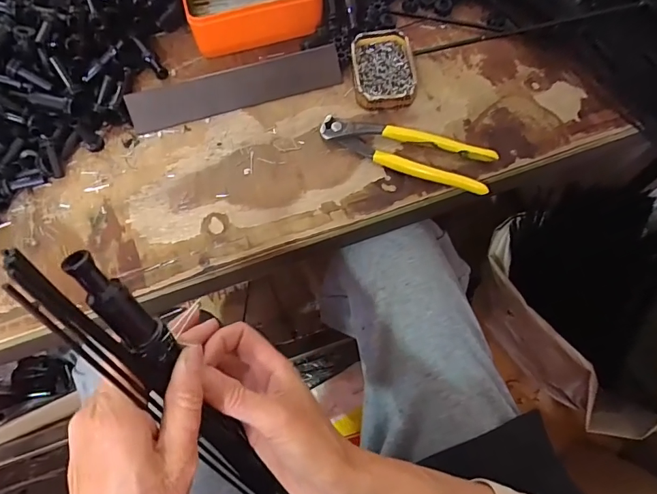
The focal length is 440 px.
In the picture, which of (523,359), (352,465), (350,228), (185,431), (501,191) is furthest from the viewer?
(501,191)

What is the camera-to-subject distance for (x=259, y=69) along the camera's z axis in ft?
1.449

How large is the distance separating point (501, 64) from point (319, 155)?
21.7cm

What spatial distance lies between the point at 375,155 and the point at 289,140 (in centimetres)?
8.9

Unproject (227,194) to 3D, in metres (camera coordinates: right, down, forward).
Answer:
(-0.097, -0.050, 0.419)

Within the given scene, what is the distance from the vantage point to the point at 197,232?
0.402 m

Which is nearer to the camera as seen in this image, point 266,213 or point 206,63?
point 266,213

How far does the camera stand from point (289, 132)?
0.441 m

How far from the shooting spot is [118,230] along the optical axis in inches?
15.96

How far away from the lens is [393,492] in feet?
0.955

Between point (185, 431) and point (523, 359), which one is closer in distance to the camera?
point (185, 431)

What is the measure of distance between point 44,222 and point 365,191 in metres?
0.302

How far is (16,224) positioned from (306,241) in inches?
10.72

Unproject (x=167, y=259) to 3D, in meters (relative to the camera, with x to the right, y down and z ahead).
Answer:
(-0.144, 0.011, 0.393)

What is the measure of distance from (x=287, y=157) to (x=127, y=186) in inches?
6.19

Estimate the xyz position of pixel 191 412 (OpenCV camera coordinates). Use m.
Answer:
(-0.076, 0.092, 0.244)

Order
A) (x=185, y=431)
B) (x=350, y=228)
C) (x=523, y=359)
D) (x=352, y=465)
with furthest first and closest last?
(x=523, y=359) → (x=350, y=228) → (x=352, y=465) → (x=185, y=431)

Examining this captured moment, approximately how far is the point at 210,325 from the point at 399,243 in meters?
0.212

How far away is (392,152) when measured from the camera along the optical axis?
0.428m

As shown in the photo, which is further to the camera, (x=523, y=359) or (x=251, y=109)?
(x=523, y=359)

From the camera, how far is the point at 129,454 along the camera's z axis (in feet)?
0.723

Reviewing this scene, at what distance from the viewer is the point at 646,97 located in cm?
53.7

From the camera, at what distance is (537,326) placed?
25.84 inches
